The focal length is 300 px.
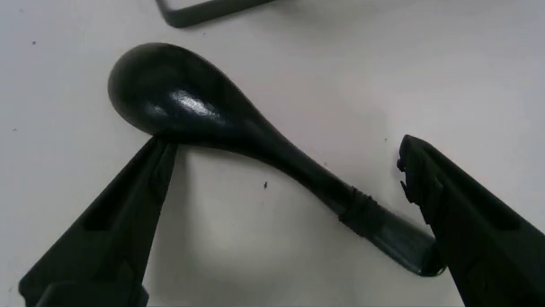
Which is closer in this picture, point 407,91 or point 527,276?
point 527,276

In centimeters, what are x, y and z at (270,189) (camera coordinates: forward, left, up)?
(14.0, 0.1, -1.7)

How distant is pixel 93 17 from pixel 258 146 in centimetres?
10.5

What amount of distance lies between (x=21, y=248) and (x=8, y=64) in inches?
3.19

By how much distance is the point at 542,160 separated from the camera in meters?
0.173

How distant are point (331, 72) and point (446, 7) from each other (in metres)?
0.092

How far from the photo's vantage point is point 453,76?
0.560 feet

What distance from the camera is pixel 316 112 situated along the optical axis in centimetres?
15.1

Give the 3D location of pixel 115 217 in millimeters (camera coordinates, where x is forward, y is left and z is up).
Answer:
(82, 44, -18)

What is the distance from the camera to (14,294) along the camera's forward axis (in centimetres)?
11.5

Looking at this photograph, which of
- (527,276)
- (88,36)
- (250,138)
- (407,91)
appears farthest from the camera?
(407,91)

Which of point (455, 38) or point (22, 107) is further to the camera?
point (455, 38)

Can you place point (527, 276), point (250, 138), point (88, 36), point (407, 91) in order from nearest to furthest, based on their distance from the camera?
point (527, 276)
point (250, 138)
point (88, 36)
point (407, 91)

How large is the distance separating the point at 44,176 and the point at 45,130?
2.1cm

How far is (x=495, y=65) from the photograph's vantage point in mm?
178

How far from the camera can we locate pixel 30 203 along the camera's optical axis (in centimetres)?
12.1

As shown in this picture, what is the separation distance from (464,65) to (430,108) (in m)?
0.039

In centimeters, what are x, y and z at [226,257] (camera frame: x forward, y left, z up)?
(13.1, 2.1, -4.7)

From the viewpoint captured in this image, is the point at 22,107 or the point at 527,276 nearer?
the point at 527,276

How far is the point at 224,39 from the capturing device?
0.484 feet

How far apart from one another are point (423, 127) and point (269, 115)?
8.7 cm

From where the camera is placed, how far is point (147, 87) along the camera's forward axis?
0.351 ft

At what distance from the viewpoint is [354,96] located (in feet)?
0.513
